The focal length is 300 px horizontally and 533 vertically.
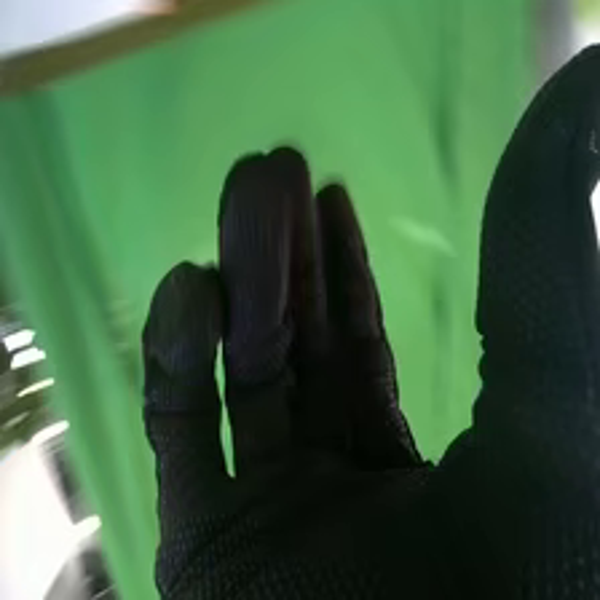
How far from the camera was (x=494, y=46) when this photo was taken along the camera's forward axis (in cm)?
110.5

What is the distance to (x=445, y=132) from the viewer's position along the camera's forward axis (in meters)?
1.131

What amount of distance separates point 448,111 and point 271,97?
2.146 ft

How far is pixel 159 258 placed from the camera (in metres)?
1.067

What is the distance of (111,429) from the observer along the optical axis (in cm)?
115.3

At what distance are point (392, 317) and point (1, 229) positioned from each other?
1370 millimetres

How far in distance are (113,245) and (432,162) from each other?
1167 millimetres

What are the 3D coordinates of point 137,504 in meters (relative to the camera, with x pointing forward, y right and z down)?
(1.234, -0.678, 0.478)

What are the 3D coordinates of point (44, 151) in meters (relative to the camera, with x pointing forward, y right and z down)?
(0.962, -0.830, -0.265)

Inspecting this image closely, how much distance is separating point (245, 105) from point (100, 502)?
3.410 ft

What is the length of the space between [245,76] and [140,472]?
3.137ft

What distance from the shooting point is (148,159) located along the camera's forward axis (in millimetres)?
1005

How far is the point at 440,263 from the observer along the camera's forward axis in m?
1.230

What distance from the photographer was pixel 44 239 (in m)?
1.005

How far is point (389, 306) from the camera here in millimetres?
1236

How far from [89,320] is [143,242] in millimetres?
260

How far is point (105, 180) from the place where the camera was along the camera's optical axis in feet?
3.286

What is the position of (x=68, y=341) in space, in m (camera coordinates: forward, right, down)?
(1.070, -0.837, 0.087)
